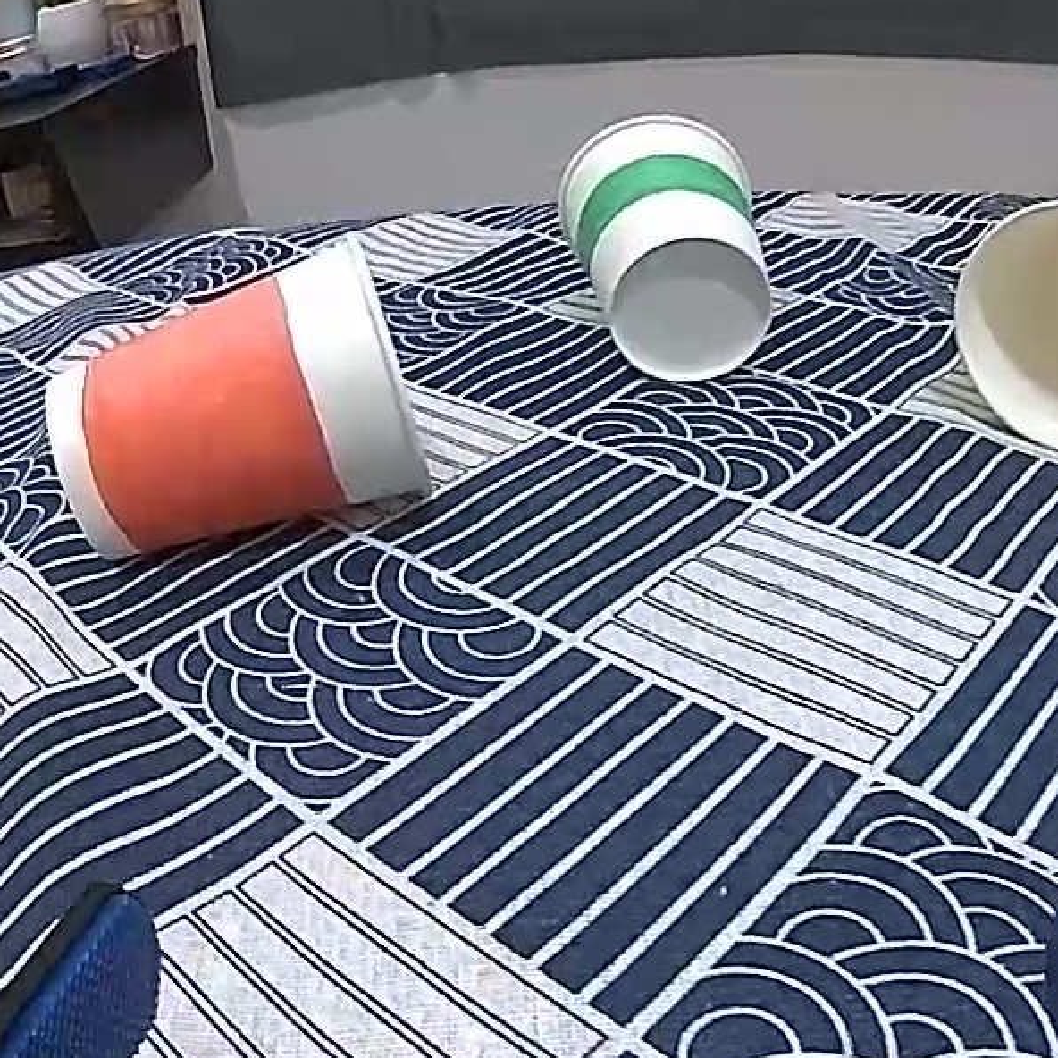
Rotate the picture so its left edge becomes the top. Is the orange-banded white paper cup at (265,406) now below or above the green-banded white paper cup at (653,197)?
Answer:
above
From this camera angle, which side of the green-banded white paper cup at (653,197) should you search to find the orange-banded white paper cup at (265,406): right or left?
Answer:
left
